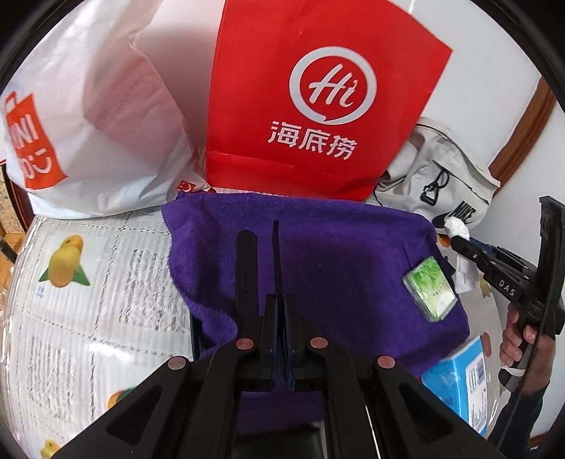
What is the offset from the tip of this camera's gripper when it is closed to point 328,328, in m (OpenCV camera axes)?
(0.048, 0.045, 0.063)

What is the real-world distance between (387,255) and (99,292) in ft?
1.116

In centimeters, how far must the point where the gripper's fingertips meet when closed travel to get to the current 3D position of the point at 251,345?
5.8

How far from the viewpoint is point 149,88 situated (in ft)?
0.403

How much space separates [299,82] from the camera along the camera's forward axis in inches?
6.09

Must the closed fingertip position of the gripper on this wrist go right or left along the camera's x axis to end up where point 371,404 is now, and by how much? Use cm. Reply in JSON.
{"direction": "right", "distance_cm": 3.1}

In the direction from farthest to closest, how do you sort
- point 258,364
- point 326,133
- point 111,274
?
point 326,133 > point 111,274 > point 258,364

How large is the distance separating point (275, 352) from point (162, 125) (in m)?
0.205

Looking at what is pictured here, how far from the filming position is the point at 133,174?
0.162m

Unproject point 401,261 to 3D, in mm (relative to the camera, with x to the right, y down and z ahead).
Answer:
(172, 22, 270)

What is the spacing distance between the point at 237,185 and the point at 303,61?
168 mm

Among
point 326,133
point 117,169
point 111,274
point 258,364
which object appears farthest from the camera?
point 326,133

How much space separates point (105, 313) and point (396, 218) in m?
0.369

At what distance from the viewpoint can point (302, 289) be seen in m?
0.210

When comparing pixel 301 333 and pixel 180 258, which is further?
pixel 180 258

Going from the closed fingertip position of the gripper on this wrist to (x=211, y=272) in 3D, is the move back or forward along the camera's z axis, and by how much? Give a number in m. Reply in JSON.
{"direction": "forward", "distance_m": 0.052}

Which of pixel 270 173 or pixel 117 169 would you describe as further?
pixel 270 173

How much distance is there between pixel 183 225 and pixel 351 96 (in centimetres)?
20.0

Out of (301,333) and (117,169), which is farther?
(117,169)

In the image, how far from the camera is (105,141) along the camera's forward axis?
0.108 metres

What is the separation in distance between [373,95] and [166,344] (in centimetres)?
29.6

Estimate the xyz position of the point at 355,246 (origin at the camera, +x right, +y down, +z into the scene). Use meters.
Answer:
(0.095, 0.002, 0.259)

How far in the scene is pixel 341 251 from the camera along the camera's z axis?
0.249m

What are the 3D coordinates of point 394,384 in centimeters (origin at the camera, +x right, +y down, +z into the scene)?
(3.6, 4.3, 5.0)

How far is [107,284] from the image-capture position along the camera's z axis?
158 mm

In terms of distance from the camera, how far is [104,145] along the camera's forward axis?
11.1cm

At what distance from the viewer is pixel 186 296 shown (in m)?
0.142
